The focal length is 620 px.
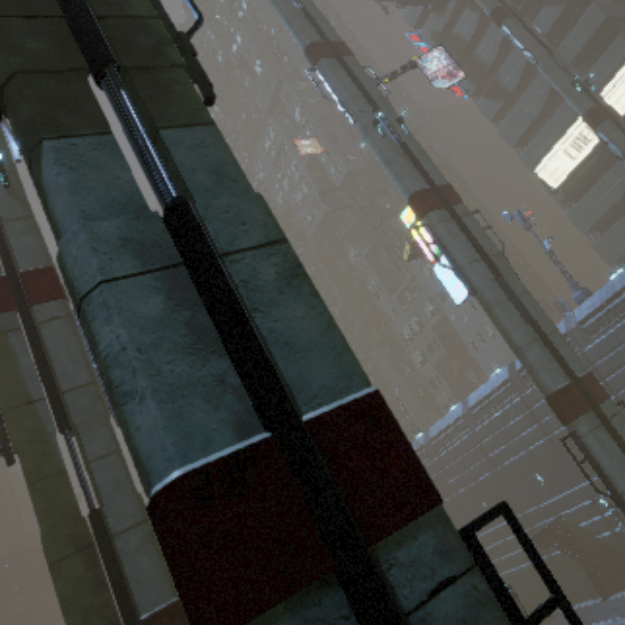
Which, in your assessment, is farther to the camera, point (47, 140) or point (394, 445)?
point (47, 140)

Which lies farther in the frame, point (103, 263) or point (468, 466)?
point (468, 466)

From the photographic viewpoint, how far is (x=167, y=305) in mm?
5496

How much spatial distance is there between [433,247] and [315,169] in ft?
166

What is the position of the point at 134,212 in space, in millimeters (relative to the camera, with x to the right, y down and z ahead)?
(-1689, -987, 5947)

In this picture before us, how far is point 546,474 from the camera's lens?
39.7 m

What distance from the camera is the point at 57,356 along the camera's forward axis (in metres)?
15.9

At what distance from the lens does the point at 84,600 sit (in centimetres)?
1356

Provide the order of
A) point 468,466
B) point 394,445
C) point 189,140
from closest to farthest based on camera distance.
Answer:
point 394,445 → point 189,140 → point 468,466

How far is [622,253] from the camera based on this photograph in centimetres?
4308

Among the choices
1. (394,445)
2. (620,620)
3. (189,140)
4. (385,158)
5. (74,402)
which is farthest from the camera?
(620,620)

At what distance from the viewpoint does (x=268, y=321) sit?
5.76 m

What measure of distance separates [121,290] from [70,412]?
11013mm

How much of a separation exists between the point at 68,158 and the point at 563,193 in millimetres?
45559

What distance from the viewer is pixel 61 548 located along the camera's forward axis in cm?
1389

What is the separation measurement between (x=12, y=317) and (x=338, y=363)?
42.2 ft

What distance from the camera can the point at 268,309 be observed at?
5825 mm

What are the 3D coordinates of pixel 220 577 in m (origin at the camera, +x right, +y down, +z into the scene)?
(-0.62, 1.79, 4.52)

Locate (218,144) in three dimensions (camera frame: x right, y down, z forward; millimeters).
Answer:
(-1038, -1896, 6795)

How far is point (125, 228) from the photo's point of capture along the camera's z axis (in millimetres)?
5759

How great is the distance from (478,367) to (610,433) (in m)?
45.5

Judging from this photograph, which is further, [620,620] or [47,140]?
[620,620]

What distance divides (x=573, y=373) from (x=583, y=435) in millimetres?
2126
